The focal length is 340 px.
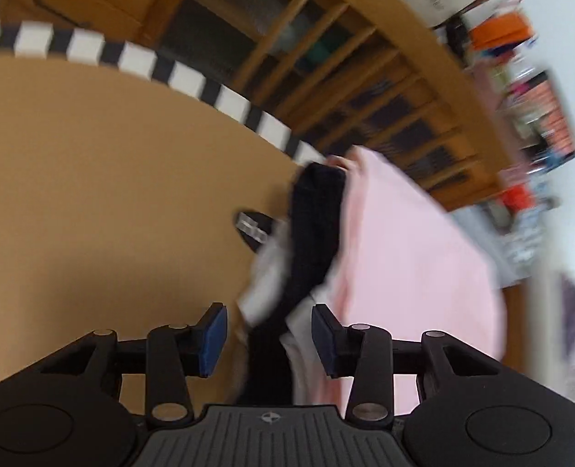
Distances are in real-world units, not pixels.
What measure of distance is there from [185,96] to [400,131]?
451mm

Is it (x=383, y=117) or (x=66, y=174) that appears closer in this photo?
(x=66, y=174)

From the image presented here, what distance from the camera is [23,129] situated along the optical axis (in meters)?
0.160

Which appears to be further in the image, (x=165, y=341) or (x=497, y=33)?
(x=497, y=33)

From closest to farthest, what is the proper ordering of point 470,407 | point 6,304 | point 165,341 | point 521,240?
point 470,407, point 165,341, point 6,304, point 521,240

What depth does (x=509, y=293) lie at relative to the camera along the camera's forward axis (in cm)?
103.9

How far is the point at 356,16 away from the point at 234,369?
1.643 ft

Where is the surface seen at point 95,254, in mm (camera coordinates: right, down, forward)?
(-109, 12, 174)

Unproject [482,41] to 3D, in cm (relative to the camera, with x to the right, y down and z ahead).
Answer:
(41.0, -39.4, 54.5)

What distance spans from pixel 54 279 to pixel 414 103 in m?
0.576

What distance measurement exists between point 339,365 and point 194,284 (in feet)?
0.436

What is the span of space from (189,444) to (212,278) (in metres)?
0.172

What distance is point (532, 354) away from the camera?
0.877 meters

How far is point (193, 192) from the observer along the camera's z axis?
0.229 meters

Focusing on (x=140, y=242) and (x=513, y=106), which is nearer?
(x=140, y=242)

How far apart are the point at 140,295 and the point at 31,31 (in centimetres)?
21.9

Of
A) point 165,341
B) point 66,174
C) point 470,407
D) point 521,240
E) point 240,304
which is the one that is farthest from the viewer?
point 521,240

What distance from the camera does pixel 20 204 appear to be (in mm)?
151

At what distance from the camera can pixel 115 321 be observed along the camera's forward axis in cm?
17.1

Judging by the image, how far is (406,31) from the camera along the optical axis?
1.413 feet

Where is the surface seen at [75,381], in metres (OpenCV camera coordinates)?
(-0.047, 0.033, 0.061)

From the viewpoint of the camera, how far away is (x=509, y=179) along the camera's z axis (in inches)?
24.40

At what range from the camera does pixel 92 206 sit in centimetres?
18.1
